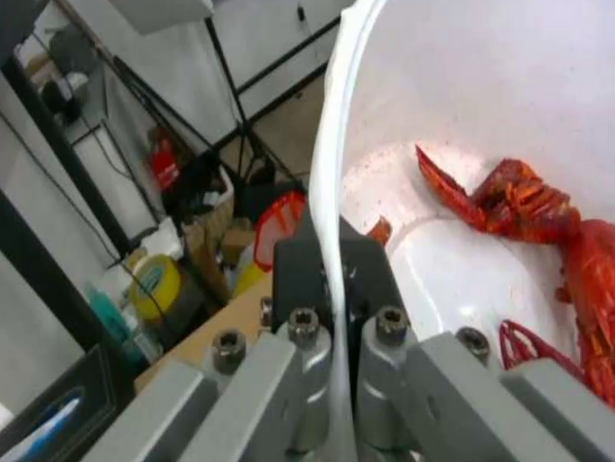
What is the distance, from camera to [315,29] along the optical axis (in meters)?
2.837

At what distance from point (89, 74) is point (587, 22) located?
2.221m

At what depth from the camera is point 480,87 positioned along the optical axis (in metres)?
0.217

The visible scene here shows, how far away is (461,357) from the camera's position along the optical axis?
83mm

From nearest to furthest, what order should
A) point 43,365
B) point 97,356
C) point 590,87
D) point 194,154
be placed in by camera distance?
point 590,87 → point 97,356 → point 43,365 → point 194,154

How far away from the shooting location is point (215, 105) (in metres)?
2.648

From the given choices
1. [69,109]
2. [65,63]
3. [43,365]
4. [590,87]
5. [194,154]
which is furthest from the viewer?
[194,154]

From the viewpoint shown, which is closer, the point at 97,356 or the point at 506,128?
the point at 506,128

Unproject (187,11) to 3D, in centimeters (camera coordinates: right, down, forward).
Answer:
(-47.4, -64.8, 144.8)

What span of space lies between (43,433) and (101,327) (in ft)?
0.785

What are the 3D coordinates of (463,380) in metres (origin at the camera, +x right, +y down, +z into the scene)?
(0.031, 0.023, 0.077)

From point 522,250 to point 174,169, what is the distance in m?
2.283

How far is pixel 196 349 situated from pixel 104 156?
1122 mm

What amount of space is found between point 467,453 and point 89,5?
8.732 ft

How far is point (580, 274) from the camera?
0.668ft

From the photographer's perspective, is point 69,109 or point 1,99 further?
point 69,109

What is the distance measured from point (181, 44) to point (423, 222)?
2571mm

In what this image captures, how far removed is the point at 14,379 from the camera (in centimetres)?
60.5

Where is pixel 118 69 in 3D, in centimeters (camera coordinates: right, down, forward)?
(-112.7, -72.1, 215.7)

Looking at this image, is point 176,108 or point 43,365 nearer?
point 43,365

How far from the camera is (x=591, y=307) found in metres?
0.196

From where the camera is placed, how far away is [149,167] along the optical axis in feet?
7.015

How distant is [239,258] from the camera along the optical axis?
1783mm
